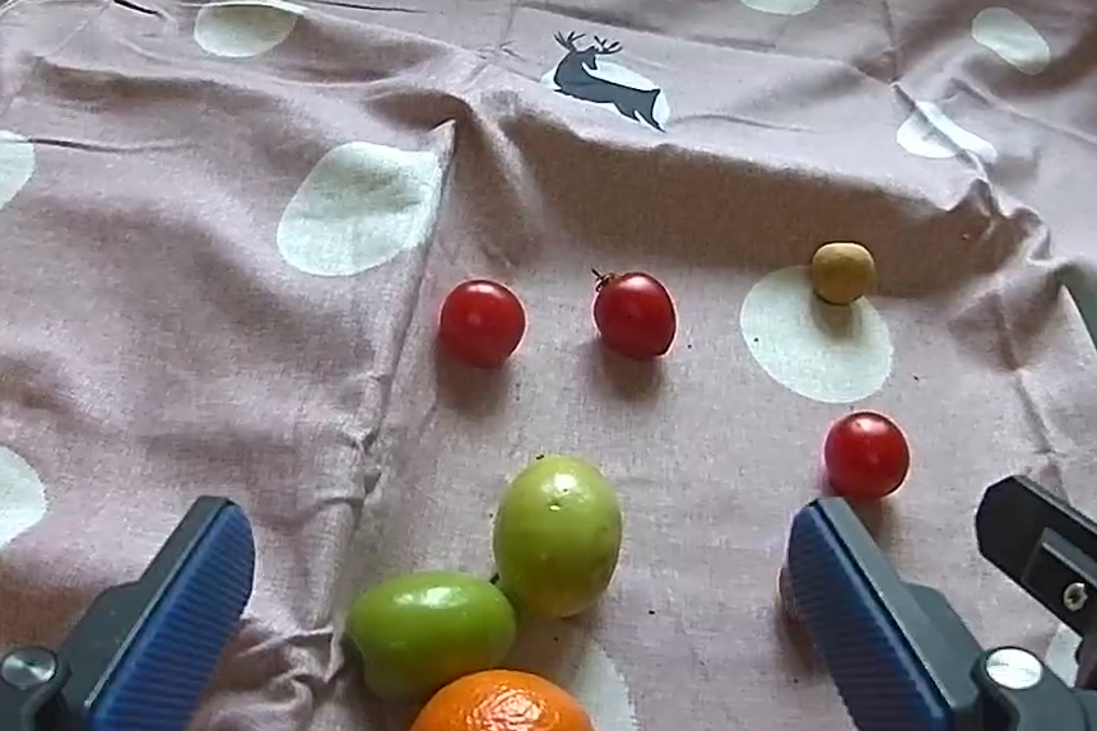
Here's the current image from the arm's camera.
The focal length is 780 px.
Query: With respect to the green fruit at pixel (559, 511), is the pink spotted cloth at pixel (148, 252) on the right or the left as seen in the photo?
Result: Left.
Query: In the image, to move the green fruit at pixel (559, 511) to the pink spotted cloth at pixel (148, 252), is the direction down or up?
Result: Up.
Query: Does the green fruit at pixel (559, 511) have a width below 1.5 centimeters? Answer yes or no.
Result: No.
